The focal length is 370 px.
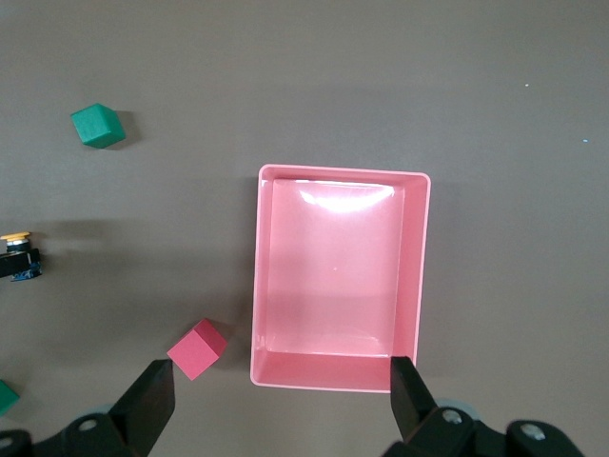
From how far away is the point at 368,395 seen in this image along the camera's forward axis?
2.093 ft

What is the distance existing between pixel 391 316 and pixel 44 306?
0.60m

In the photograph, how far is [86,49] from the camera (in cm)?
60.1

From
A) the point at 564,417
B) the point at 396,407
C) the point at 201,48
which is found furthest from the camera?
the point at 564,417

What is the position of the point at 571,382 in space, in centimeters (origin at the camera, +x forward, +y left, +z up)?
(63.2, -45.8, -26.4)

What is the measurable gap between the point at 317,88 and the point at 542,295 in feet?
1.69

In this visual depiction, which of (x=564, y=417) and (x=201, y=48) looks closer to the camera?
(x=201, y=48)

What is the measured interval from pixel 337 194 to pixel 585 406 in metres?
0.57

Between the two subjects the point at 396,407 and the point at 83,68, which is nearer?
the point at 396,407

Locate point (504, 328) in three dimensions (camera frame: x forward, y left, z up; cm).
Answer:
(62.6, -33.9, -16.9)

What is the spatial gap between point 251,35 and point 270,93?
98 mm

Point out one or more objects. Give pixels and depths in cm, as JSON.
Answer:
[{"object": "button", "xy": [15, 236], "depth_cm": 59.9}, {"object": "pink bin", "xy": [338, 276], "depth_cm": 62.1}]

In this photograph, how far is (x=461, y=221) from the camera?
613 millimetres

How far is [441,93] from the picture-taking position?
23.54 inches

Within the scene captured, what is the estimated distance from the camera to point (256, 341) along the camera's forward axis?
1.820 feet

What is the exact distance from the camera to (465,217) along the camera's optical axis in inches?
24.11

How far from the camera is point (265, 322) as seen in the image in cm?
62.7

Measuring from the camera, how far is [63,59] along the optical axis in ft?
1.98
